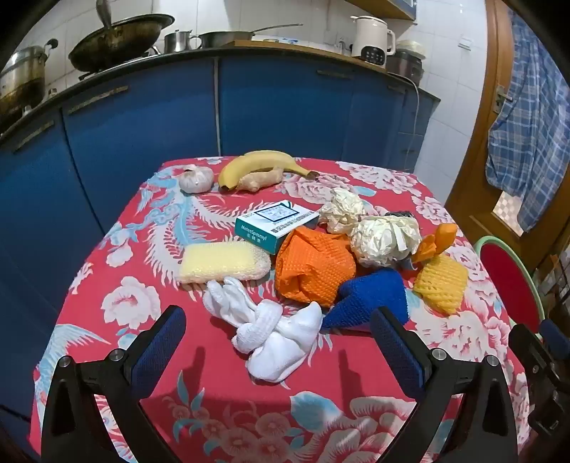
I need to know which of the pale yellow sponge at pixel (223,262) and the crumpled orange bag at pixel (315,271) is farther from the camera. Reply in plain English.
Ranking the pale yellow sponge at pixel (223,262) and the crumpled orange bag at pixel (315,271) by depth, the farther comes out as the pale yellow sponge.
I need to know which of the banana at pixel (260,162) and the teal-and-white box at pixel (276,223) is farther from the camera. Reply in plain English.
Ranking the banana at pixel (260,162) and the teal-and-white box at pixel (276,223) by depth, the farther comes out as the banana.
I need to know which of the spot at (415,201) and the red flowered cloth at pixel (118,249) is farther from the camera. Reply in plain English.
Ranking the spot at (415,201) and the red flowered cloth at pixel (118,249) by depth, the farther comes out as the spot at (415,201).
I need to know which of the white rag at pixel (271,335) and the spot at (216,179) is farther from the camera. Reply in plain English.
Ranking the white rag at pixel (271,335) and the spot at (216,179) by depth, the farther comes out as the spot at (216,179).
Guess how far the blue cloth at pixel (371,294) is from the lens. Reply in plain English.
Measured from the camera, the blue cloth at pixel (371,294) is 151 millimeters away.
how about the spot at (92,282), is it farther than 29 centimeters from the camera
No
